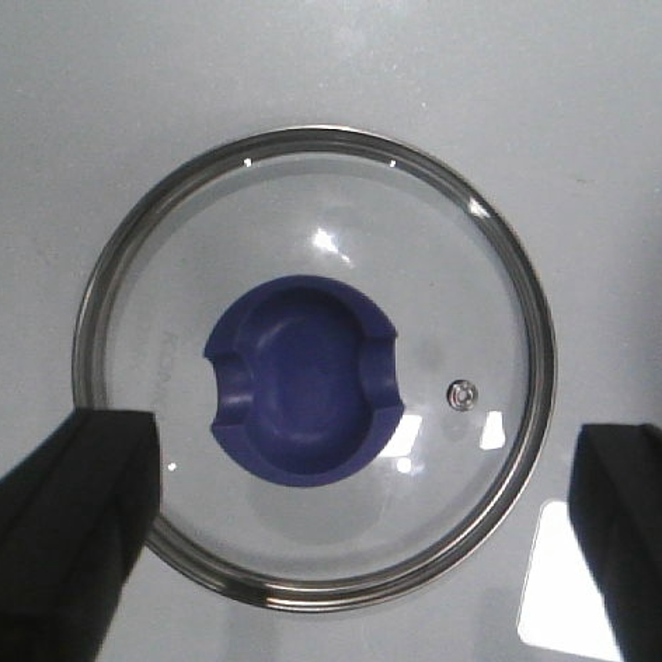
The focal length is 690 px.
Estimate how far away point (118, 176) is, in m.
0.257
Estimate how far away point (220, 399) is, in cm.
20.0
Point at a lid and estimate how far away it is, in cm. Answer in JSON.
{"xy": [321, 312], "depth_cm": 20.5}
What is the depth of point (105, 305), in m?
0.253
